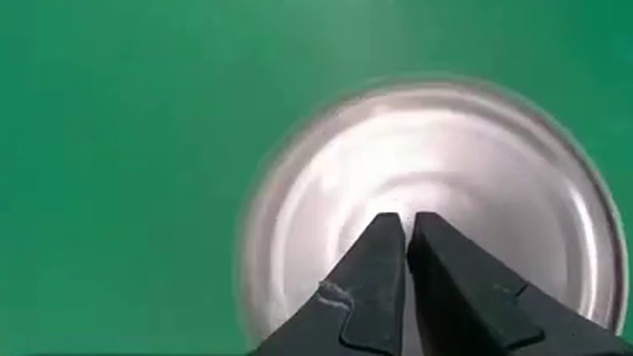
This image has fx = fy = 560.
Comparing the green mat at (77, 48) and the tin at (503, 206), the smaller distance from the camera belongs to the tin.
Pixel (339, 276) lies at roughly 7.8 centimeters from the camera.
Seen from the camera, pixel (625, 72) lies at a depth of 14.6 centimeters.
